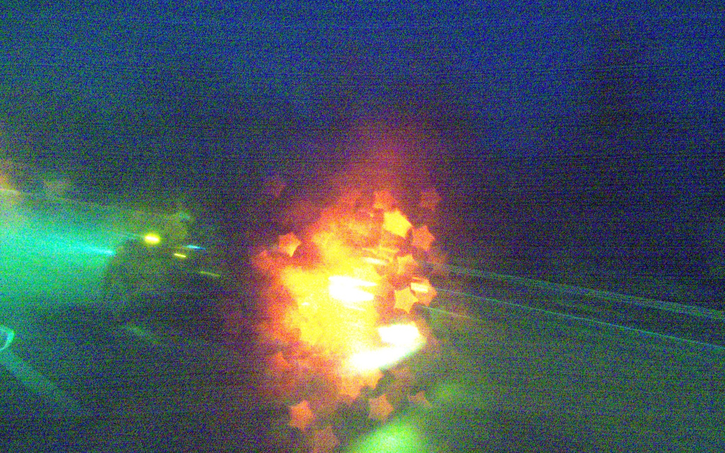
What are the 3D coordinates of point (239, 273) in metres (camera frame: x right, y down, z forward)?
(-1.19, 0.34, 3.55)

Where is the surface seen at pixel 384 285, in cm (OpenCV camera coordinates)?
(16, 35, 278)

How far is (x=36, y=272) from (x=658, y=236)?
123ft

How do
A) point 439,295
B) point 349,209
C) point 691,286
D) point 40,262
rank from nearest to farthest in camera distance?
point 439,295, point 40,262, point 691,286, point 349,209

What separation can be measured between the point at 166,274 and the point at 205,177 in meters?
71.1

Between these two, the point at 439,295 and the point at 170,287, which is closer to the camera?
the point at 439,295

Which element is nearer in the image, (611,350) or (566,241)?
(611,350)

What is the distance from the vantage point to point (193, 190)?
167 feet

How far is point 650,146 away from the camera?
4.85 feet

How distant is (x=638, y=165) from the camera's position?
1.37 metres

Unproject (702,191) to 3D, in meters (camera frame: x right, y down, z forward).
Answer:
(27.25, -3.50, 30.03)

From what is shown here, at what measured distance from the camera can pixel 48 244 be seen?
1074 cm

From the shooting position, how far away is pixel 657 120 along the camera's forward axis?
1.44m

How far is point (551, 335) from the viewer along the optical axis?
767cm

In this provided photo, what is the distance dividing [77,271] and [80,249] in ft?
13.9

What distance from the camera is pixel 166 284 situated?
423 centimetres

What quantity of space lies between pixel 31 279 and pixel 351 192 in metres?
41.4

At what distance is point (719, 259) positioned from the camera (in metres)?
27.0

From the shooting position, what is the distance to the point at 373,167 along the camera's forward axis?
44754 mm

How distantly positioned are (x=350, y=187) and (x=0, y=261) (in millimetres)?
40407

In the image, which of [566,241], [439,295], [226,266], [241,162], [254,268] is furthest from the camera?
[241,162]

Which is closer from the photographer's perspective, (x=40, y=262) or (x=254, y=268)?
(x=254, y=268)

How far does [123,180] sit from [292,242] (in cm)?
6511
